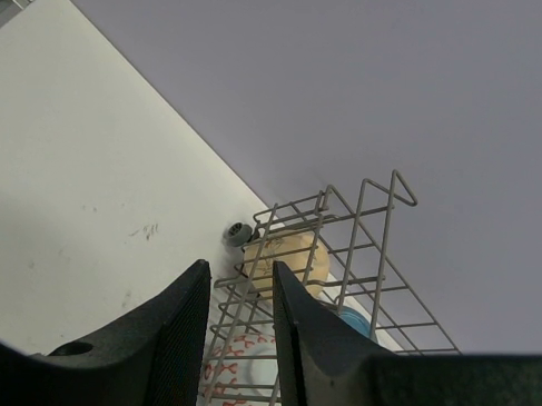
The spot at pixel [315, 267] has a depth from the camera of 20.8 inches.
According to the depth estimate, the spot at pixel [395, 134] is 20.5 inches from the camera.
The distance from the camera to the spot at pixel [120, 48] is 21.2 inches.
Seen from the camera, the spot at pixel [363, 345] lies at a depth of 3.1 inches.
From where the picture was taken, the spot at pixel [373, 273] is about 29.1 inches away.
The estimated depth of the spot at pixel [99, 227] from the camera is 18.1 inches.
